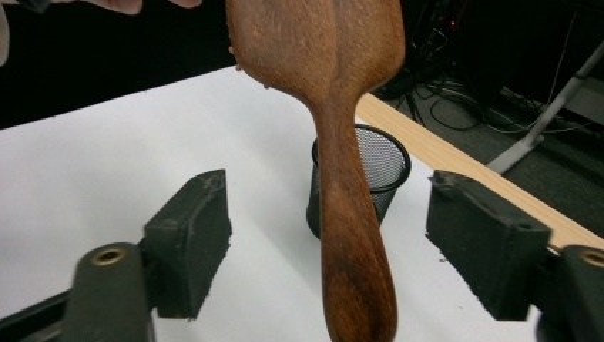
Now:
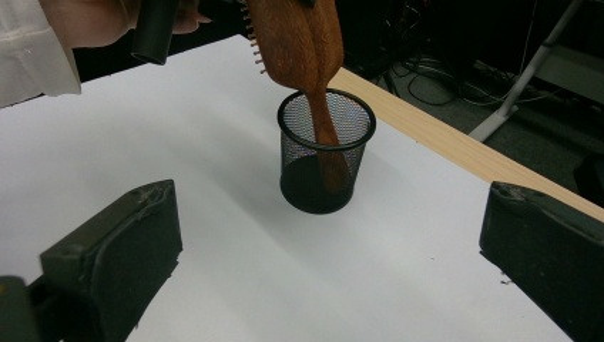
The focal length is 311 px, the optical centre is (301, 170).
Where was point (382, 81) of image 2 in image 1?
[405, 103]
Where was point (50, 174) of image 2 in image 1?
[85, 188]
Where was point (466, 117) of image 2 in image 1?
[489, 144]
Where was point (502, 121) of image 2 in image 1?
[526, 151]
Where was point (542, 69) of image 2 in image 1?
[572, 100]
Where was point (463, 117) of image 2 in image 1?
[486, 144]
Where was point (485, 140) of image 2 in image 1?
[507, 169]
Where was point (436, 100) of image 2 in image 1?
[459, 125]
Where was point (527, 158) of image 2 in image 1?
[552, 191]
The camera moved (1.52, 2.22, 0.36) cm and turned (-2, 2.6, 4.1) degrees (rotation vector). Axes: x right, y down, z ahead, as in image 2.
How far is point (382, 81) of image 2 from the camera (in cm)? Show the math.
In image 1: (405, 103)
Lens distortion: small
With the camera's turn undone = (405, 103) rotated by (2, -2.6, -4.1) degrees = (385, 86)
Disparity in y = 86 - 81 = 5 px, too small to triangulate
Estimated depth ~ 172.9 cm
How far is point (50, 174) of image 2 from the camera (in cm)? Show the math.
In image 1: (85, 188)
Lens distortion: small
With the camera's turn undone = (85, 188) rotated by (2, -2.6, -4.1) degrees = (65, 194)
Disparity in y = 194 - 174 = 20 px
Pixels from centre = 194 - 170 = 24 px
Depth = (focal length * move down - pixels from centre * move ahead) / disparity = (311 * 2.22 - 24 * 0.36) / 20 = (690.42 - 8.64) / 20 = 681.78 / 20 = 34.1 cm
